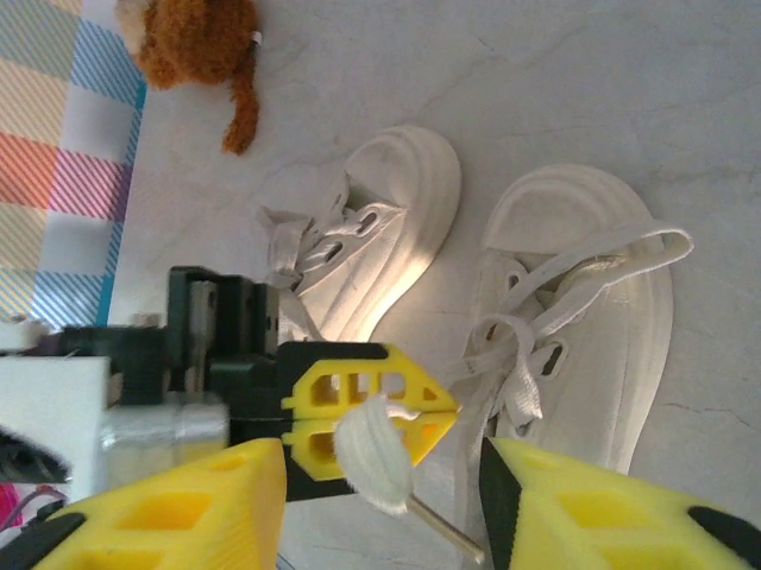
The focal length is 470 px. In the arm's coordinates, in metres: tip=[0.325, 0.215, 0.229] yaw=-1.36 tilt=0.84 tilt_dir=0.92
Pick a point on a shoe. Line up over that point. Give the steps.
Shoe: pixel (559, 373)
Spot straight below the gripper: (581, 396)
Error right in the picture ≈ -0.010 m
Error up in the picture ≈ 0.010 m
Picture right, in the arm's axes = (cos(yaw), sin(yaw)) = (cos(-1.36), sin(-1.36)) = (0.209, -0.978)
Picture up, in the arm's axes = (-sin(yaw), cos(yaw)) = (0.978, 0.209)
Move = error right × picture right + error up × picture up = -0.010 × (0.209, -0.978) + 0.010 × (0.978, 0.209) = (0.008, 0.012) m
New position = tip + move = (0.325, 0.215) + (0.008, 0.012) = (0.333, 0.227) m
Length of the move = √(0.008² + 0.012²) = 0.014 m
Lined up to begin with (within 0.02 m)? 0.014 < 0.02, so yes
